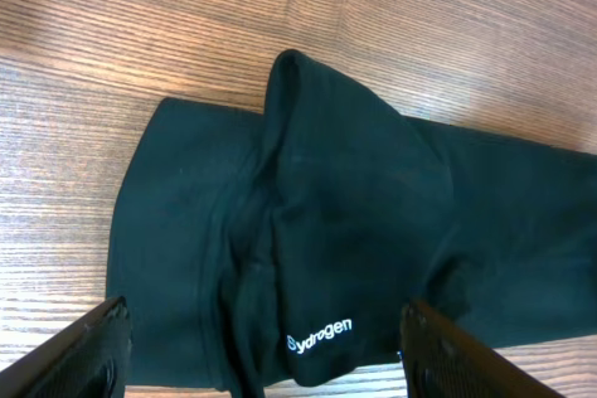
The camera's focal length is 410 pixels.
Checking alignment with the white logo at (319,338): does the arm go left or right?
right
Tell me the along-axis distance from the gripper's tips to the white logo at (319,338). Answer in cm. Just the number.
12.3
